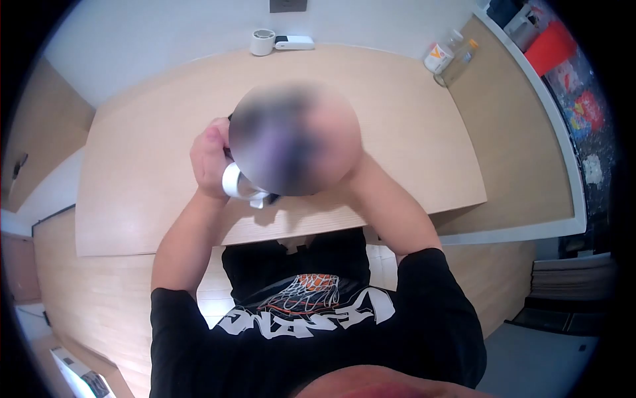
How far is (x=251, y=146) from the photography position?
18.8 cm

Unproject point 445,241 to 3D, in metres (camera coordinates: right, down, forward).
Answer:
(0.431, 0.097, 0.556)

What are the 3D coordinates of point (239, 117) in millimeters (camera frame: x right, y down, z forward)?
(-74, -96, 181)

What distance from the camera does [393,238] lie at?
12.32 inches

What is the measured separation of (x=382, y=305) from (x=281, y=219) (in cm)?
21.4

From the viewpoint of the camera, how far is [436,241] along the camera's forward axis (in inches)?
12.16

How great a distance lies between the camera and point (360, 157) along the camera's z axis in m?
0.238

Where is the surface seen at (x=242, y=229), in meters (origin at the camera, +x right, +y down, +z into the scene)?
(-0.116, 0.029, 0.328)

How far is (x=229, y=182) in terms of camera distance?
8.03 inches

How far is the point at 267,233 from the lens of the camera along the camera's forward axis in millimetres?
336

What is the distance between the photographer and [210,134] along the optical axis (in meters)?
0.176

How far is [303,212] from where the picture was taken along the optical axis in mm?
352

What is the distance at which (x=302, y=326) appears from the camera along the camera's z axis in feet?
0.865
